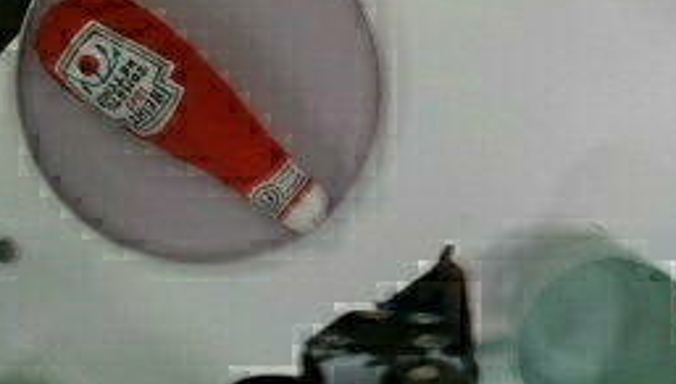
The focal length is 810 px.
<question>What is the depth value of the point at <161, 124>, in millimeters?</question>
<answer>546</answer>
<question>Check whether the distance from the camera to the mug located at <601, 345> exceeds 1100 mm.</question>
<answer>no</answer>
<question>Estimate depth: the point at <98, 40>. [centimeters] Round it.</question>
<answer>54</answer>
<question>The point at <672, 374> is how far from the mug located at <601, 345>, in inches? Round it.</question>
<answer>2</answer>
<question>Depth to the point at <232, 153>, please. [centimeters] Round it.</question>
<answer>55</answer>
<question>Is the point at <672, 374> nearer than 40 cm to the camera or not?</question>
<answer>no</answer>
